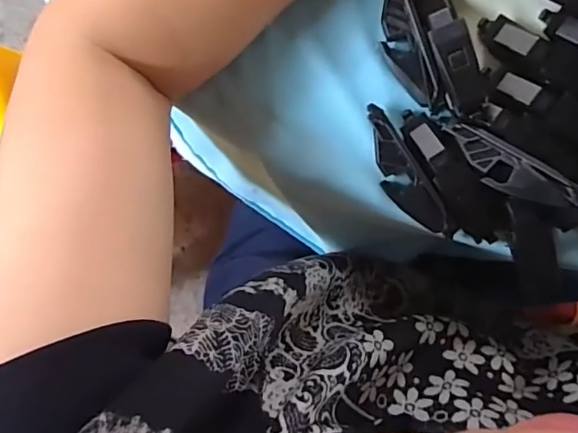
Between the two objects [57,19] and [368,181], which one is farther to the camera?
[368,181]

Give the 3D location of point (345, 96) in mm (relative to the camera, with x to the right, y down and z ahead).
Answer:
(31, -66, 295)

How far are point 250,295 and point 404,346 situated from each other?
0.10 m

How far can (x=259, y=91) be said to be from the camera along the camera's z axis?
0.30 meters

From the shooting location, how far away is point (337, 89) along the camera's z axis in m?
0.30

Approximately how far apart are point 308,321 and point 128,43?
0.18 meters

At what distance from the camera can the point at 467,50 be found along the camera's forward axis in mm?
262

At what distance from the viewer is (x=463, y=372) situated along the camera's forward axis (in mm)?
331

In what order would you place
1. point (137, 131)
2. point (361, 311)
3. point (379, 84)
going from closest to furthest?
point (137, 131), point (379, 84), point (361, 311)

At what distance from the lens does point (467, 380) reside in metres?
0.32

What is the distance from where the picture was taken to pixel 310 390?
240 millimetres

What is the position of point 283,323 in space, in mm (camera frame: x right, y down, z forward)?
(-3, 58, 286)

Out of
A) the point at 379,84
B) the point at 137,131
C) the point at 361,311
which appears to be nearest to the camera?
the point at 137,131

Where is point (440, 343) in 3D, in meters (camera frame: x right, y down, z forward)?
(0.096, 0.081, 0.338)

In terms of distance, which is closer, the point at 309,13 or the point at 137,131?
the point at 137,131

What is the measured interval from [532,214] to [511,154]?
1.28 inches

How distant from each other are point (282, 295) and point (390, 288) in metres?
0.14

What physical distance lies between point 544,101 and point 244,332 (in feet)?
0.61

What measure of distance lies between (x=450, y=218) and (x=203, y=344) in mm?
144

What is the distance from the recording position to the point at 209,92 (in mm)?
311

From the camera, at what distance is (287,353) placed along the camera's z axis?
0.29 meters

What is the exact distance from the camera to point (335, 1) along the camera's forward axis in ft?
0.97
